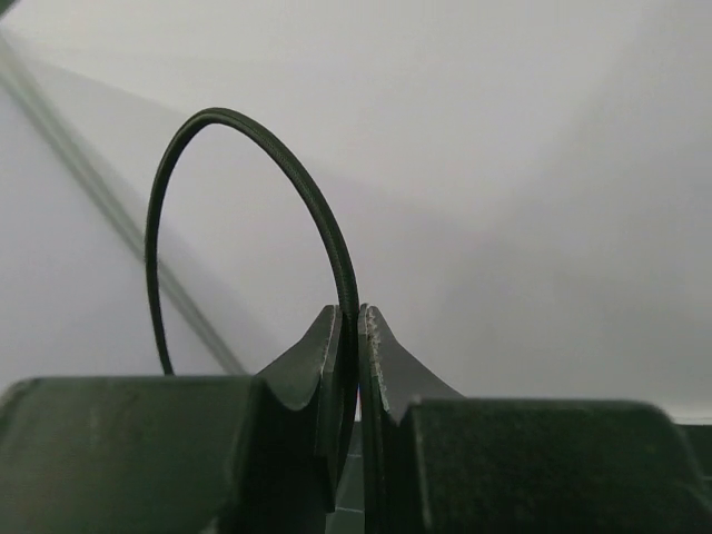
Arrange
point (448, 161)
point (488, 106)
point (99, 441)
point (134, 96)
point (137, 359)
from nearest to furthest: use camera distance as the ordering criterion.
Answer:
point (99, 441)
point (488, 106)
point (448, 161)
point (134, 96)
point (137, 359)

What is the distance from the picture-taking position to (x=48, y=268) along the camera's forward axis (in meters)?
0.713

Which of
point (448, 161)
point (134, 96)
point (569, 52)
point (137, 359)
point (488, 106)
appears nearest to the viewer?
point (569, 52)

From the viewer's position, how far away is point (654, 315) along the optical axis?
58.1 centimetres

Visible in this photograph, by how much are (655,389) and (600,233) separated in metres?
0.294

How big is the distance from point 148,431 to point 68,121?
912 millimetres

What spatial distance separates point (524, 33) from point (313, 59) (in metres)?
0.251

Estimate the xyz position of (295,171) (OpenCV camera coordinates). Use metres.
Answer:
(-0.022, -0.033, 0.152)

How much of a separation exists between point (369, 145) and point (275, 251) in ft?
0.881

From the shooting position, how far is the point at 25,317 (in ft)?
2.210

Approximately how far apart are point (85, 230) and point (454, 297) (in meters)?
0.655

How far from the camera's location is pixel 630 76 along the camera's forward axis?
1.448 feet

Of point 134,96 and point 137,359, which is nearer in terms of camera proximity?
point 134,96

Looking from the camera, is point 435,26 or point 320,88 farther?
point 320,88

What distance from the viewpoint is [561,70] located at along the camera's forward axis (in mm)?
460

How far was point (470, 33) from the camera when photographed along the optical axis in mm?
472

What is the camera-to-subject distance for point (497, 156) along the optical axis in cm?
53.4

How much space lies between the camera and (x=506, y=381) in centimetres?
74.8

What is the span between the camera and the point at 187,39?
0.596 meters

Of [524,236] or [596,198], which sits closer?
[596,198]

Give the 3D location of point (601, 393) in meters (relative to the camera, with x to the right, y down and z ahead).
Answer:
(0.391, 0.203, 0.693)

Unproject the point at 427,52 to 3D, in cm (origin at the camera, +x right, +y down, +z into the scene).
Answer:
(8.0, -24.5, 49.7)

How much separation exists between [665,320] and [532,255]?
19.8 cm
